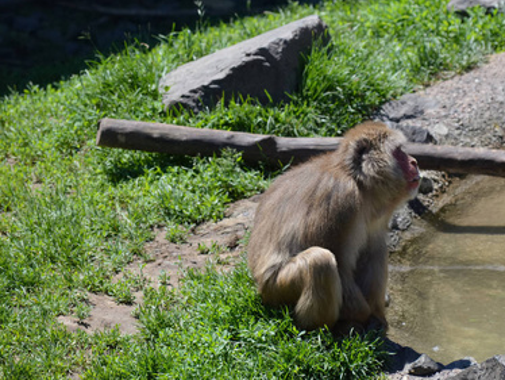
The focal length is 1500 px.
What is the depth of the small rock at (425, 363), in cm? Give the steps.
Endpoints: (405, 368), (441, 368)
Real size ≈ 22.2 cm
Size in the image = 441 - 405 = 36 px
Distance = focal length * real size / size in the image = 1500 * 22.2 / 36 = 925.0 cm
